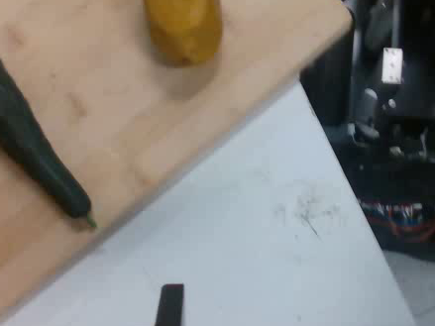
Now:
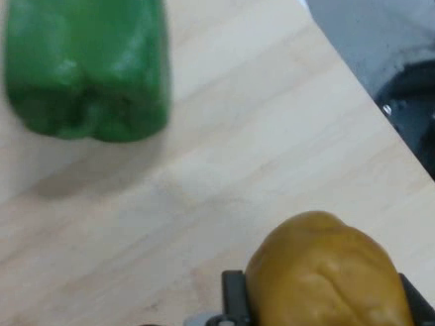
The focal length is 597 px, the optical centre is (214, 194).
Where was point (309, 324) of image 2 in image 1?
out of view
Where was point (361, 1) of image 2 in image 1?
out of view
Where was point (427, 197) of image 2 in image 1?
out of view
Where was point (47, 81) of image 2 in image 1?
out of view
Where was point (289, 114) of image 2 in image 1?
out of view
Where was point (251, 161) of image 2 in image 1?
out of view
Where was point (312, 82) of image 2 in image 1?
out of view
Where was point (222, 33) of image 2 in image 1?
out of view
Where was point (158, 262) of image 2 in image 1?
out of view
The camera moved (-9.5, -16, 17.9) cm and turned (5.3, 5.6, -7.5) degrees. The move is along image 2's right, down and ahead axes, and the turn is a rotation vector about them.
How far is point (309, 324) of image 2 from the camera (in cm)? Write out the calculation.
Same point in image 1: out of view, so can't triangulate
Estimated depth ≈ 14.3 cm
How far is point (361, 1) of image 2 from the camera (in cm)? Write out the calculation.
Same point in image 1: out of view, so can't triangulate
Estimated depth ≈ 92.5 cm
